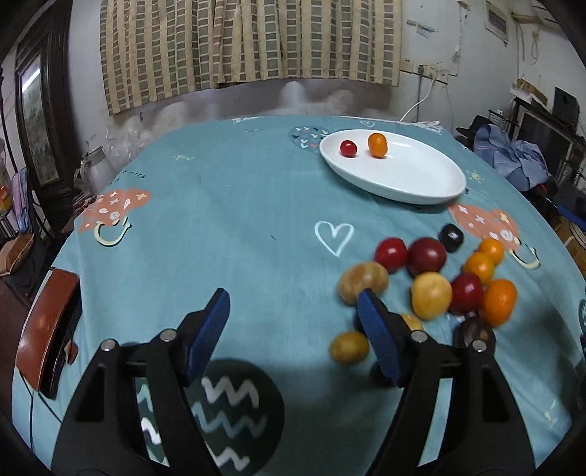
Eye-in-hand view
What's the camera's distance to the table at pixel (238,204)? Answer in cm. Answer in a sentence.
The table at pixel (238,204) has a depth from the camera of 27.7 centimetres.
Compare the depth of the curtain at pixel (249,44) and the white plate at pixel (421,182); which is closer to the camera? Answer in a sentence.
Comparing the curtain at pixel (249,44) and the white plate at pixel (421,182), the smaller distance from the camera belongs to the white plate.
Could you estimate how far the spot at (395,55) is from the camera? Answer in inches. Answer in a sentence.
Looking through the camera, the spot at (395,55) is about 26.9 inches away.
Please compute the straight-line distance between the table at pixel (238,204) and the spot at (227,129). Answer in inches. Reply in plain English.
Straight-line distance, the table at pixel (238,204) to the spot at (227,129): 13.3 inches.
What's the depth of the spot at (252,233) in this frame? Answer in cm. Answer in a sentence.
Looking through the camera, the spot at (252,233) is about 24.0 centimetres away.
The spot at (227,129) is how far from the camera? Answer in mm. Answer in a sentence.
The spot at (227,129) sits 511 millimetres from the camera.
